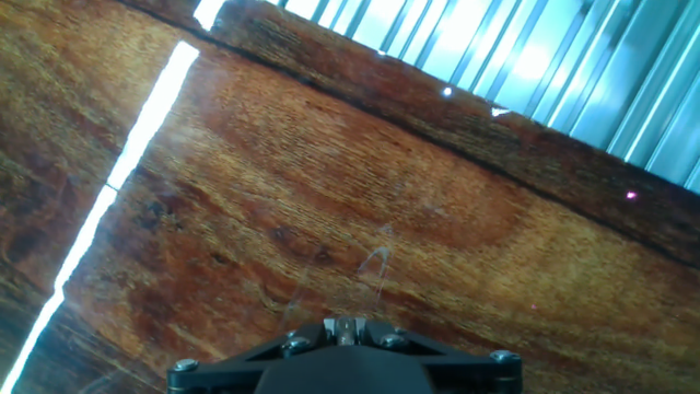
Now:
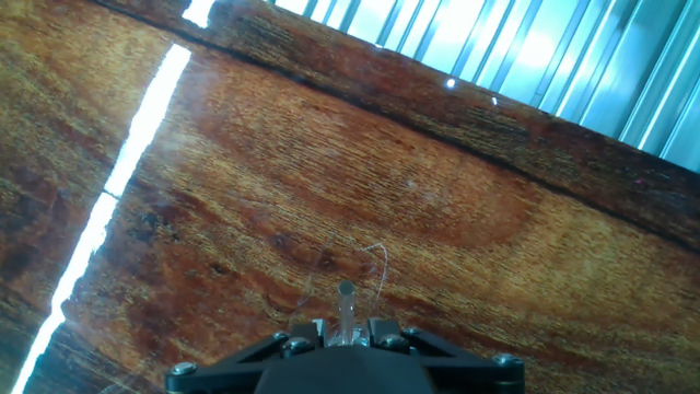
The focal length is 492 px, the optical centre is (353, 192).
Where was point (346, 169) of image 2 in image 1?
[345, 167]
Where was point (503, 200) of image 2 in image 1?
[494, 204]
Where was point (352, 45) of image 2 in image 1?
[357, 50]
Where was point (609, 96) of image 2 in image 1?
[599, 110]
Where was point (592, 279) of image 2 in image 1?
[576, 282]
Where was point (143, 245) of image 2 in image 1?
[147, 233]
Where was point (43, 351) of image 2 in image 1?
[43, 331]
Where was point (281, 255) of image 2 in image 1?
[280, 247]
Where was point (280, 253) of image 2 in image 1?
[279, 245]
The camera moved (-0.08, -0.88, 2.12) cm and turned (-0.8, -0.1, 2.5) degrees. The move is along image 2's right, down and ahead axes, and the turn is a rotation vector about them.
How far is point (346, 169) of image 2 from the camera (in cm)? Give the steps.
In image 1: (345, 167)
Lens distortion: small
Without the rotation = (345, 167) rotated by (0.8, 0.1, -2.5) degrees = (345, 160)
Shift in y = 160 - 169 = -9 px, too small to triangulate
Estimated depth ~ 48.1 cm
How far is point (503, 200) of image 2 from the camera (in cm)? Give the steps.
In image 1: (494, 204)
Lens distortion: small
Without the rotation = (494, 204) rotated by (0.8, 0.1, -2.5) degrees = (495, 191)
Shift in y = 191 - 200 = -9 px, too small to triangulate
Estimated depth ~ 46.3 cm
